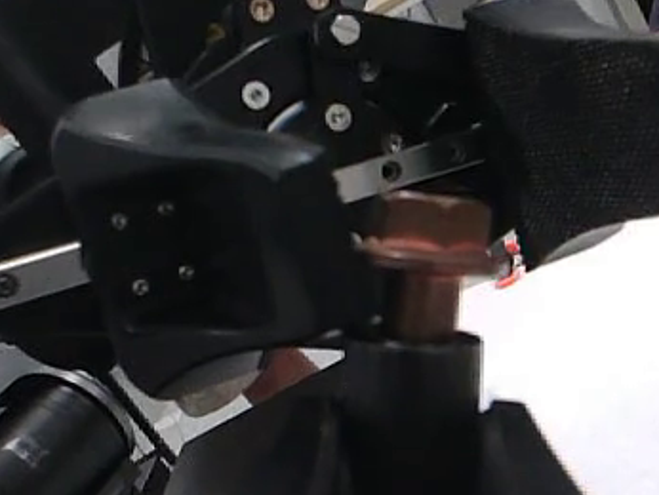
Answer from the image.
the bolt seen at x=423, y=225 range from camera: 115 millimeters.
the bolt seen at x=423, y=225 to the sleeve seen at x=400, y=467 dist: 29 millimeters.
depth to the sleeve seen at x=400, y=467: 108 millimeters.
